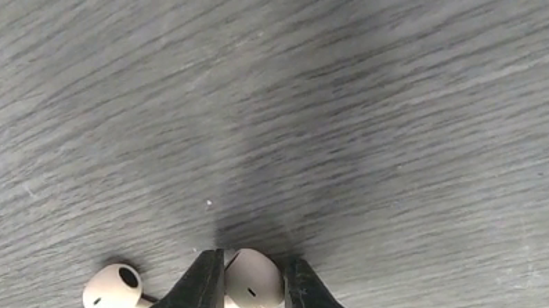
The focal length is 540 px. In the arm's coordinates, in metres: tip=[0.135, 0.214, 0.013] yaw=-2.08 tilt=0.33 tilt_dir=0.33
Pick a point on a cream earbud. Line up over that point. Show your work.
Cream earbud: pixel (255, 286)
Going straight down, the gripper lands at: (254, 274)
Gap right in the picture: about 0.002 m
Gap up in the picture: about 0.001 m
Picture right, in the arm's axes = (cos(yaw), sin(yaw)) = (cos(-2.08), sin(-2.08)) = (-0.487, -0.873)
Picture up, in the arm's axes = (-sin(yaw), cos(yaw)) = (0.873, -0.487)
Move = gap right * picture right + gap up * picture up = 0.002 * (-0.487, -0.873) + 0.001 * (0.873, -0.487) = (0.000, -0.002) m
Target = tip + move = (0.135, 0.214) + (0.000, -0.002) = (0.135, 0.212) m
Distance to move = sqrt(0.000^2 + (-0.002)^2) = 0.002 m
Already lined up (within 0.02 m)? 0.002 < 0.02, so yes
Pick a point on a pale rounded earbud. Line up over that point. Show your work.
Pale rounded earbud: pixel (114, 293)
Going straight down, the gripper lands at: (254, 274)
Gap right in the picture: about -0.039 m
Gap up in the picture: about -0.009 m
Picture right, in the arm's axes = (cos(yaw), sin(yaw)) = (cos(-2.08), sin(-2.08)) = (-0.487, -0.873)
Picture up, in the arm's axes = (-sin(yaw), cos(yaw)) = (0.873, -0.487)
Move = gap right * picture right + gap up * picture up = -0.039 * (-0.487, -0.873) + (-0.009) * (0.873, -0.487) = (0.011, 0.038) m
Target = tip + move = (0.135, 0.214) + (0.011, 0.038) = (0.146, 0.252) m
Distance to move = sqrt(0.011^2 + 0.038^2) = 0.040 m
Already lined up (within 0.02 m)? 0.040 >= 0.02, so no
